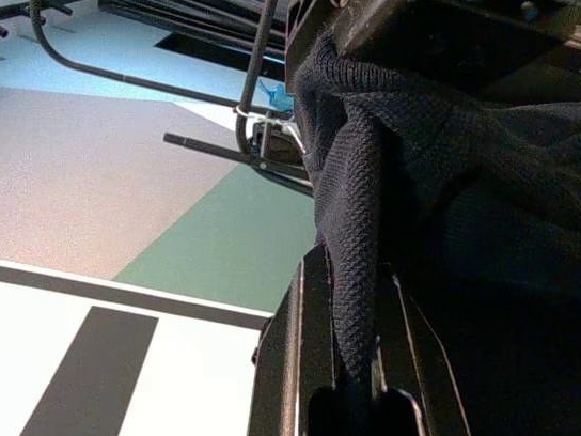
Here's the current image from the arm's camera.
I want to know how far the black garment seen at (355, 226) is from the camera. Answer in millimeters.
about 72 mm
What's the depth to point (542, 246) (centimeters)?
about 9.2 cm
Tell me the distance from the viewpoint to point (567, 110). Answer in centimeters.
about 11.7 cm
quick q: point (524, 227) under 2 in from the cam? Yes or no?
no
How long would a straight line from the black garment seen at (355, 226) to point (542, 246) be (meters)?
about 0.048 m
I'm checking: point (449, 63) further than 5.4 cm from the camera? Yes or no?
yes
